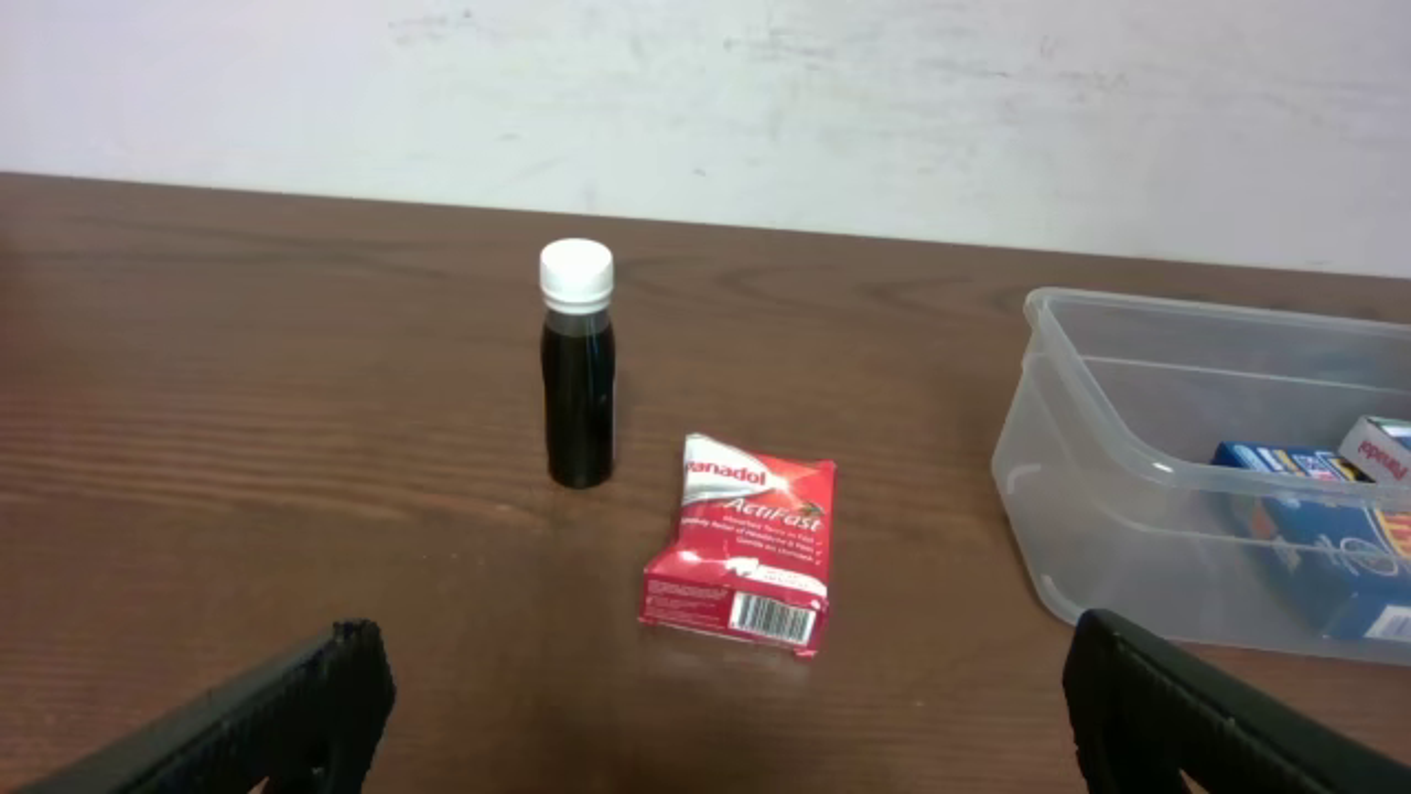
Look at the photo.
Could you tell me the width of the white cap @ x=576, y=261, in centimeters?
2.8 cm
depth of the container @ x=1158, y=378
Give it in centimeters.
33.6 cm
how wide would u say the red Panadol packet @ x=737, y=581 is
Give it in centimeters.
5.9 cm
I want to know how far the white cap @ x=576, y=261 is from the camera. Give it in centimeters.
28.4 cm
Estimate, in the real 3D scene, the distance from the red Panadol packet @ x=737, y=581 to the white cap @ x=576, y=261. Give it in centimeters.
13.9 cm
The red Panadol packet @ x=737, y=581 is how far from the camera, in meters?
0.266 m
